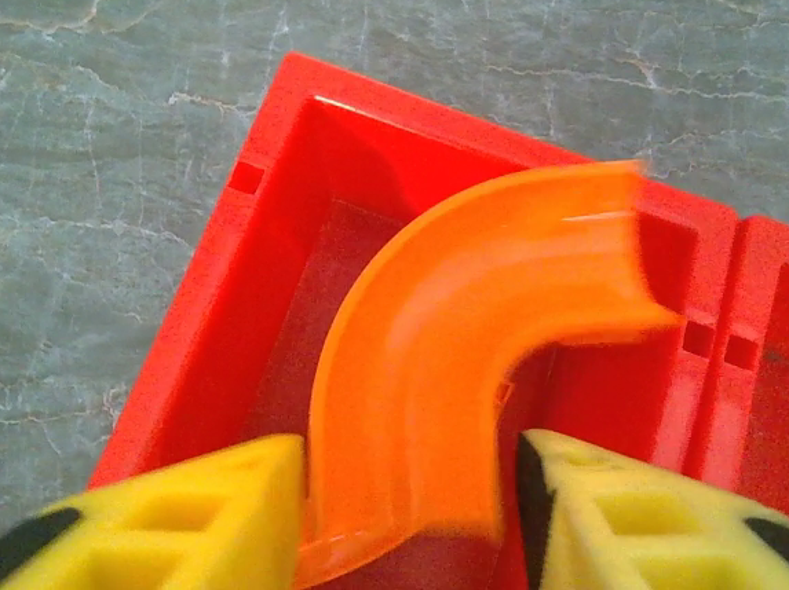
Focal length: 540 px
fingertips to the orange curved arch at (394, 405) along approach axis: 0.016m
